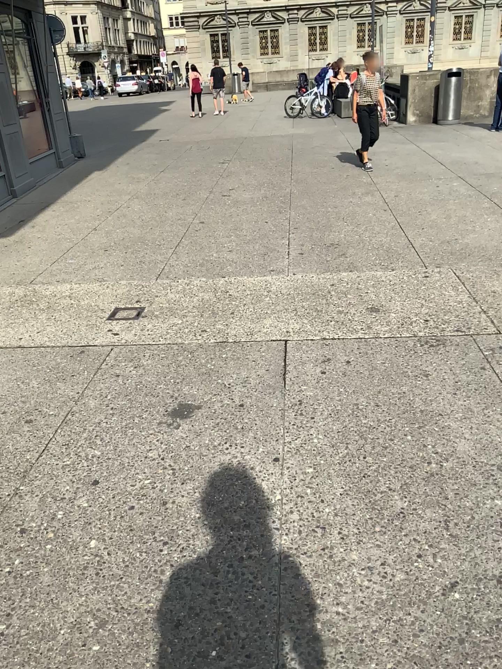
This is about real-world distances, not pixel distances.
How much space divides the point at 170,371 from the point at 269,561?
5.07ft

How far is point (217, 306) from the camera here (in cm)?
416

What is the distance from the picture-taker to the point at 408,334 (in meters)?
3.46

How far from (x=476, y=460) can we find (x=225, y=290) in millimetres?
2550

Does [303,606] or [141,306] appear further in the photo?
[141,306]

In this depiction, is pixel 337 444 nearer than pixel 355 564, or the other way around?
pixel 355 564

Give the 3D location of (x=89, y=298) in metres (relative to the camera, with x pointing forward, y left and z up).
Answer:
(4.50, 1.30, 0.24)

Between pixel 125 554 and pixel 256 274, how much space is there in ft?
9.85

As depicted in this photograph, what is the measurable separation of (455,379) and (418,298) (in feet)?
3.83

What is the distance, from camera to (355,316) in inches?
148

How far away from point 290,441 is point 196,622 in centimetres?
98

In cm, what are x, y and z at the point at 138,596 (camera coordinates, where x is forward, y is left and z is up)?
(181, 36, -87)

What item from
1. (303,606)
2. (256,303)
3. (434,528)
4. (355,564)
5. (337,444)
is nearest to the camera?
(303,606)

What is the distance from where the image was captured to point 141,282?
4727mm

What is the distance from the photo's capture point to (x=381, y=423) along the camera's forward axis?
2613 millimetres

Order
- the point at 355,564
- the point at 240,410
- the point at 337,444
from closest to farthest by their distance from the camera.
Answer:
the point at 355,564
the point at 337,444
the point at 240,410

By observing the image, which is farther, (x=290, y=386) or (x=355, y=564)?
(x=290, y=386)

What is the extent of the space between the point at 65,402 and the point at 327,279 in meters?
2.29

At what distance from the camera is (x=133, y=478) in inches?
93.2

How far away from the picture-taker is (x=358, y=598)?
5.74 ft

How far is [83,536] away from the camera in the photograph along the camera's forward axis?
6.82 ft

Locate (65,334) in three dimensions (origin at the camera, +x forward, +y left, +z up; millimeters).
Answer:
(3865, 1280, -51)

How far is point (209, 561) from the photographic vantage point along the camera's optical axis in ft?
6.32
